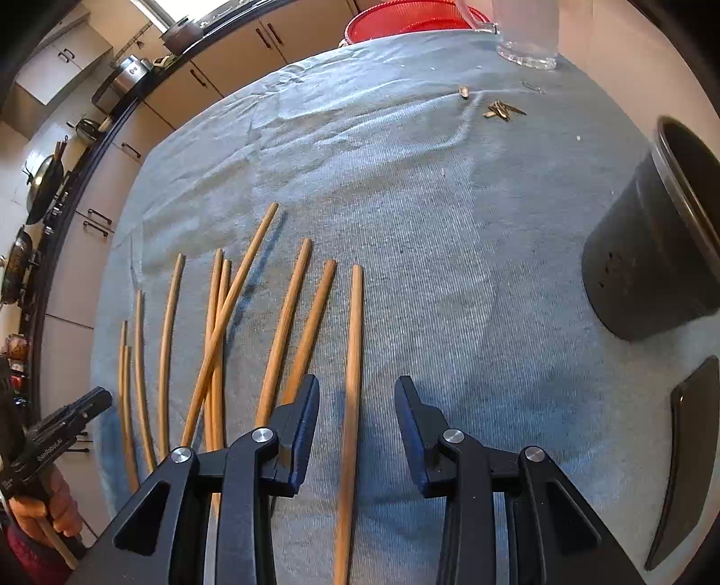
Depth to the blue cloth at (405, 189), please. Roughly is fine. Approximately 6 inches.
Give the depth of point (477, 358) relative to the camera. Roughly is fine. Approximately 5 inches.
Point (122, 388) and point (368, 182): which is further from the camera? Point (122, 388).
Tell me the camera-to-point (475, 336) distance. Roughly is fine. Approximately 5 inches.
